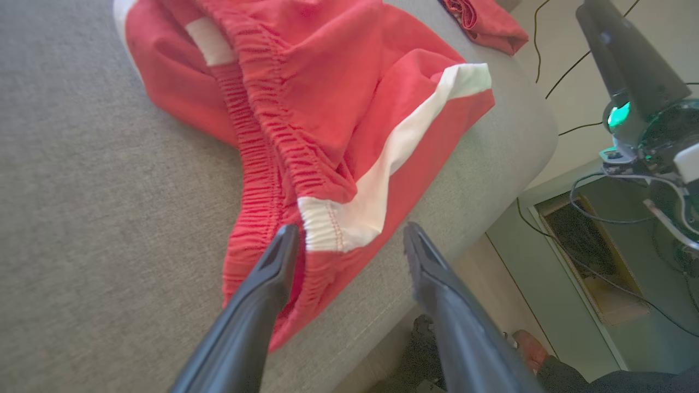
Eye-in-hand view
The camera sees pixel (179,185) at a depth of 12.2 cm.
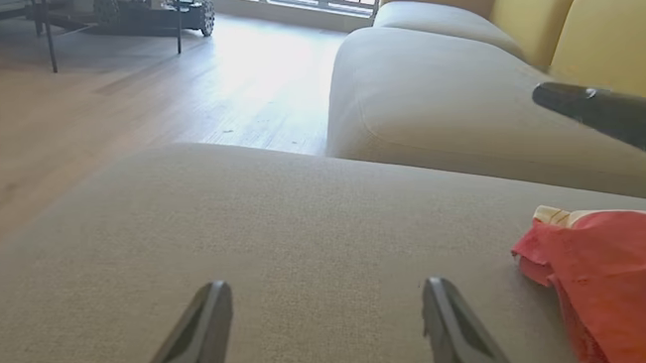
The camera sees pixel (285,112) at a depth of 199.3 cm.
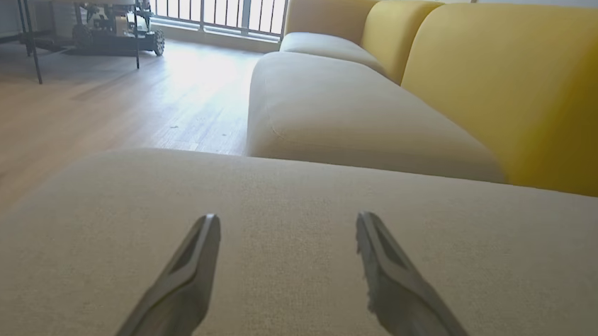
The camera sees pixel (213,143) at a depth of 152.6 cm.
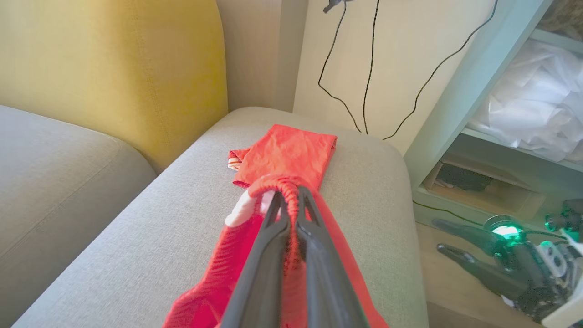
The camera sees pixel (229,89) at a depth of 75.5 cm.
